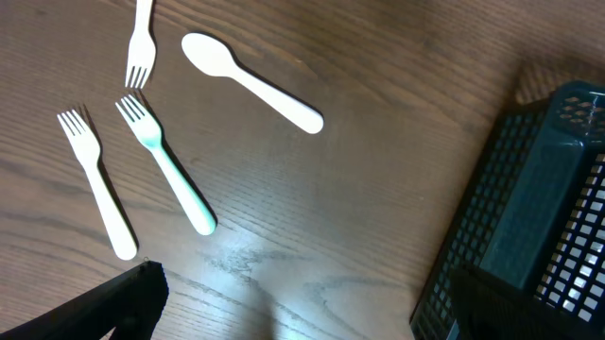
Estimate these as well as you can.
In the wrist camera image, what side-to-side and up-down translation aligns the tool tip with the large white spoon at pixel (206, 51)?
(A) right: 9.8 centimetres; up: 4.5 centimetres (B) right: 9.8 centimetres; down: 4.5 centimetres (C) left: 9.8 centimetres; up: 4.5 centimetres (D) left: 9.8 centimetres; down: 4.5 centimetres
C
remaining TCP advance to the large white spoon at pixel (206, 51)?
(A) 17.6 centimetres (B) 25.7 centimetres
B
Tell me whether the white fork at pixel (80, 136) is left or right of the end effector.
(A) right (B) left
B
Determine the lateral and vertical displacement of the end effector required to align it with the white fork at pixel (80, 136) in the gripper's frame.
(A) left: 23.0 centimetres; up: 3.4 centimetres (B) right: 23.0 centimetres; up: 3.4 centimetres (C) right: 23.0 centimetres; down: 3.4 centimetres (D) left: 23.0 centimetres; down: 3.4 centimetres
D
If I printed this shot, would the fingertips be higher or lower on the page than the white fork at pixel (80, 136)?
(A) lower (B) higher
A
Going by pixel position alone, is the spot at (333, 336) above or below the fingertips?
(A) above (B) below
B
